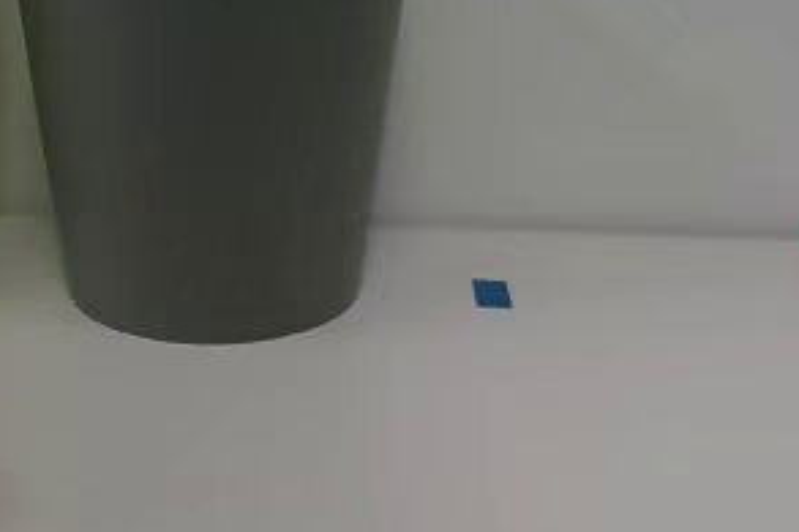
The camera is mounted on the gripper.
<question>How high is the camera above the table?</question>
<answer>The lens's height over the table is 224 millimeters.</answer>
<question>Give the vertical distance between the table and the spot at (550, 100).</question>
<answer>The spot at (550, 100) is 81 millimeters above the table.</answer>
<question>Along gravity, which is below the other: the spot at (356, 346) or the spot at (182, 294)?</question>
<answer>The one that's lower is the spot at (356, 346).</answer>
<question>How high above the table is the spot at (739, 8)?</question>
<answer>The spot at (739, 8) is 140 millimeters above the table.</answer>
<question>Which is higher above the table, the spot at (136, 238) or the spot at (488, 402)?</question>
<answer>Of the spot at (136, 238) and the spot at (488, 402), the spot at (136, 238) is higher.</answer>
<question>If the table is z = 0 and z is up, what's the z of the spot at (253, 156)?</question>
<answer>The spot at (253, 156) is 93 millimeters above the table.</answer>
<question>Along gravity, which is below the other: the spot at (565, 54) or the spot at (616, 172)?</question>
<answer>The one that's lower is the spot at (616, 172).</answer>
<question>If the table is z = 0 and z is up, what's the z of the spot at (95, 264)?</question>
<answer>Measured up from the table, the spot at (95, 264) is at 32 millimeters.</answer>
